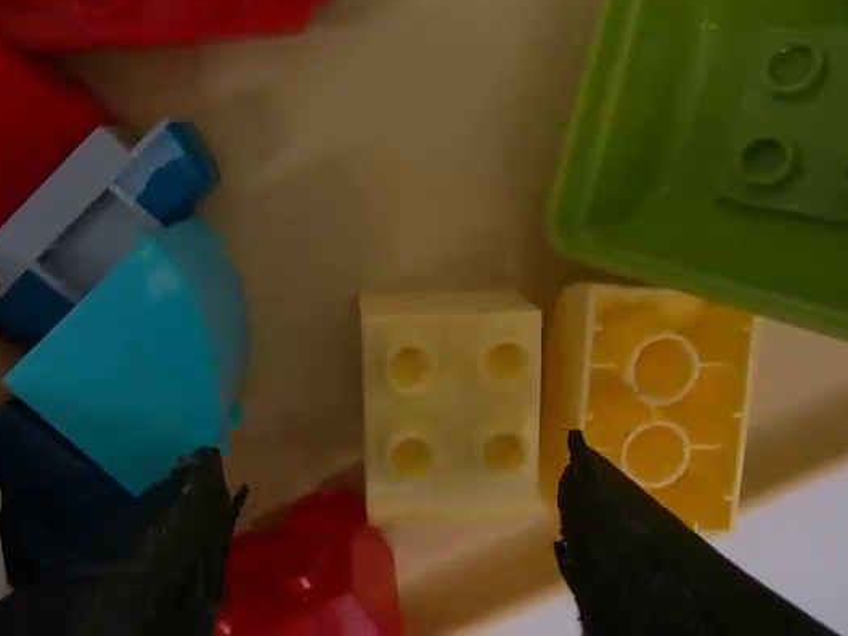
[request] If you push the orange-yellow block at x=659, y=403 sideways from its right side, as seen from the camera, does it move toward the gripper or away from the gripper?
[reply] Toward the gripper
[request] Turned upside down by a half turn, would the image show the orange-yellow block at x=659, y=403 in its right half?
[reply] No
